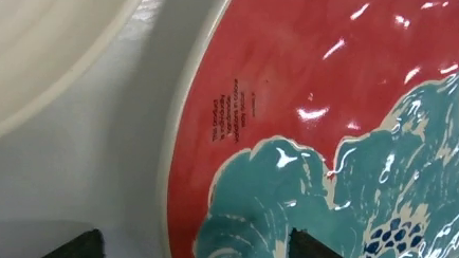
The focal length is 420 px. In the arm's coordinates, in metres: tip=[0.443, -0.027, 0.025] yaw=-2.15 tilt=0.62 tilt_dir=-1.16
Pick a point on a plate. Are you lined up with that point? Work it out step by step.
Plate: at (362, 100)
Spot straight below the gripper: (193, 240)
Gap right in the image ≈ 0.072 m
Gap up in the image ≈ 0.045 m
Image right, in the arm's axes = (cos(yaw), sin(yaw)) = (cos(-2.15), sin(-2.15)) = (-0.547, -0.837)
Image up, in the arm's axes = (-sin(yaw), cos(yaw)) = (0.837, -0.547)
Move = gap right · image right + gap up · image up = 0.072 · (-0.547, -0.837) + 0.045 · (0.837, -0.547) = (-0.002, -0.085) m
New position = tip + move = (0.443, -0.027) + (-0.002, -0.085) = (0.441, -0.112) m
Length of the move = √((-0.002)² + (-0.085)²) = 0.085 m
Lined up (within 0.02 m)? 0.085 ≥ 0.02, so no
